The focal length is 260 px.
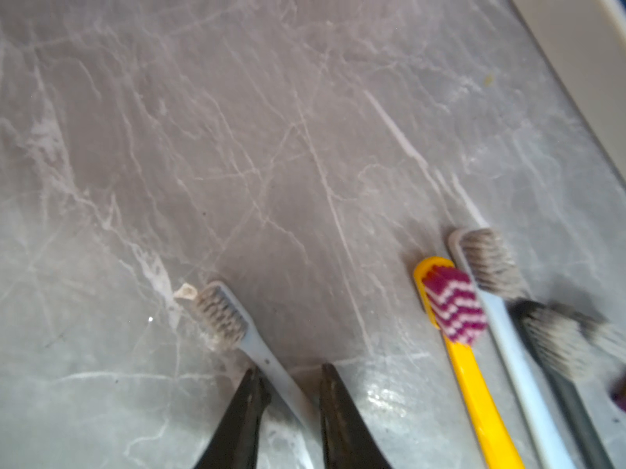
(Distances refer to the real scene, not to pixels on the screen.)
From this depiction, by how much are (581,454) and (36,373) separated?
205mm

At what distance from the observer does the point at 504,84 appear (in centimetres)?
9.4

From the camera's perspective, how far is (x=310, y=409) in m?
0.10

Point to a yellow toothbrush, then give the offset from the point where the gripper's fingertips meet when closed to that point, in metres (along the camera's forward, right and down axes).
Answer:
(468, 385), offset (0.003, 0.062, 0.001)

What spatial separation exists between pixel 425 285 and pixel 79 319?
0.400 ft

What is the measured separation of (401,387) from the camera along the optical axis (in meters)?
0.10

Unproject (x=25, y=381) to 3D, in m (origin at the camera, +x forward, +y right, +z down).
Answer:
(0.091, -0.108, 0.052)

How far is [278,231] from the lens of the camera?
3.65 inches

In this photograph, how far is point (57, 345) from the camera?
0.296 feet

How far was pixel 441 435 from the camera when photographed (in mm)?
105

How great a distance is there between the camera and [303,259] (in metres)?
0.09

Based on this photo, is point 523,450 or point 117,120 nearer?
point 117,120

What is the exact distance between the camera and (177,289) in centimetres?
9.2

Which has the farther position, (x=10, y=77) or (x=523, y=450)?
(x=523, y=450)

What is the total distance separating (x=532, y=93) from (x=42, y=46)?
0.549 ft

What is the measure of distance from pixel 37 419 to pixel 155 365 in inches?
1.97

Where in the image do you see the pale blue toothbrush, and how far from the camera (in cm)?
[256, 351], 9.6 cm

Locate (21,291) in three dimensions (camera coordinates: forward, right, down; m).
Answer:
(0.088, -0.106, 0.019)
